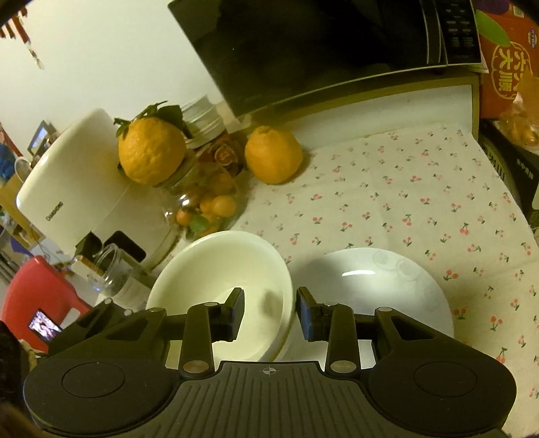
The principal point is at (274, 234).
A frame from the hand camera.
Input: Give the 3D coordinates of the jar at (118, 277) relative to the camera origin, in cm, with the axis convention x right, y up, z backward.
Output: [-19.7, -5.8, -28.2]
